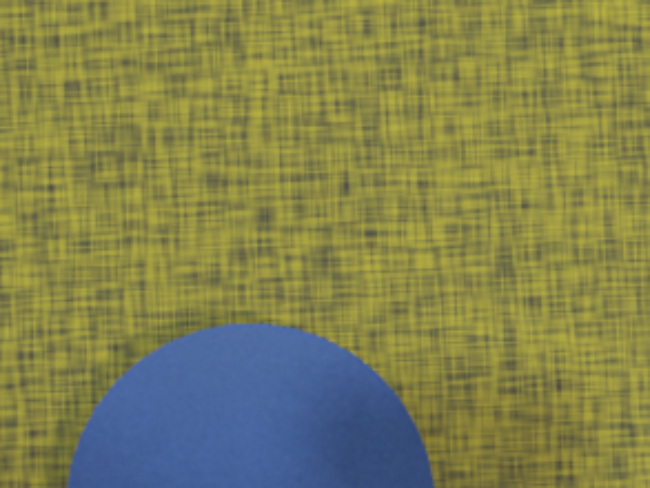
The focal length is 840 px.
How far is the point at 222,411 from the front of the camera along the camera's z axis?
0.763 ft

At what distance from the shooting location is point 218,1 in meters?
0.246

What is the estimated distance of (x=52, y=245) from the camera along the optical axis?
241 millimetres

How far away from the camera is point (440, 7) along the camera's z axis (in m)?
0.245

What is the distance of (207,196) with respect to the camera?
24.1 centimetres

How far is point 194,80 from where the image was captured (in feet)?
0.800

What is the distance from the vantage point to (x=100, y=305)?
0.239 meters

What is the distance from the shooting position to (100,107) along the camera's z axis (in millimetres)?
244

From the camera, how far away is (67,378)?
238mm
